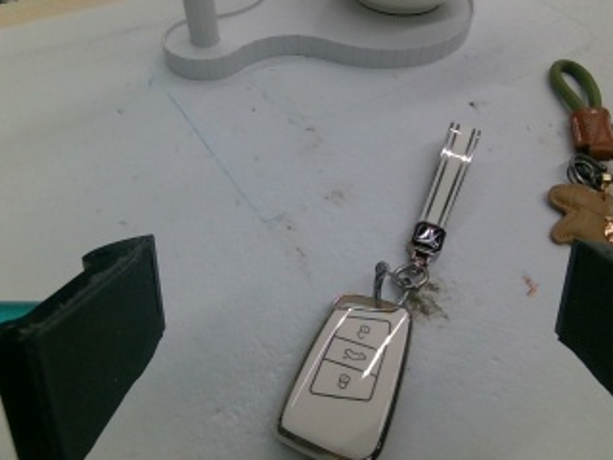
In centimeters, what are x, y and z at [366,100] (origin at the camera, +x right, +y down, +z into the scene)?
(4.0, -8.6, 27.6)

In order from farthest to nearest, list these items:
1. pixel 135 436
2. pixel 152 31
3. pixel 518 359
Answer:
pixel 152 31
pixel 518 359
pixel 135 436

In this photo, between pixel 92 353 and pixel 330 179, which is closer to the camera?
pixel 92 353

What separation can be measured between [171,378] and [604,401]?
180 mm

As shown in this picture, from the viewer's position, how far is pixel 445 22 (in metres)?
0.314

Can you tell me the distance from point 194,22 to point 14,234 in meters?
0.167

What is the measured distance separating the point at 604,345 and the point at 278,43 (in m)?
0.277

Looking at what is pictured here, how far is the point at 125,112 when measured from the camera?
26.2cm

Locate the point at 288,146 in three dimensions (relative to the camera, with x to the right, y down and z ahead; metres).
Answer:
(-0.011, -0.050, 0.249)

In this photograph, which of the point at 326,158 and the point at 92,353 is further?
the point at 326,158

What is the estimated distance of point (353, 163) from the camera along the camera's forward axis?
24.3 centimetres

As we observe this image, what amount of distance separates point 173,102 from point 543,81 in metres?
0.260

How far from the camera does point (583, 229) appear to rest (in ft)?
0.704

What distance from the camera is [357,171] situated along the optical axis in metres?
0.239

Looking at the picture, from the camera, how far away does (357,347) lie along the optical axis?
0.165 m

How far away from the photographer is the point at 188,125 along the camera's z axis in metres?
0.257

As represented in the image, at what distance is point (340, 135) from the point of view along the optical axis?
25.6 centimetres

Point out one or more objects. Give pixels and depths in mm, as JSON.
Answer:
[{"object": "white car key fob", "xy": [347, 382], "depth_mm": 157}]
